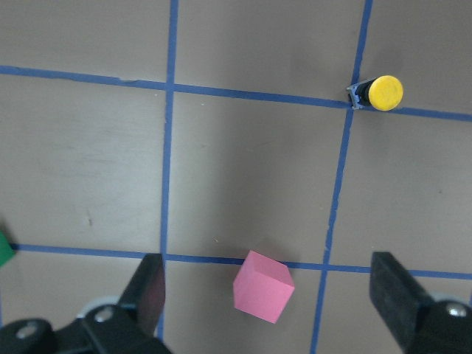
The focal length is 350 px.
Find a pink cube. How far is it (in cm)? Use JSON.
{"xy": [262, 285], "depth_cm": 43.7}
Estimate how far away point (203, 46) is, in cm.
42.9
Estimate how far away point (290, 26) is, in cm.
42.9
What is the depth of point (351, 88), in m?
0.44
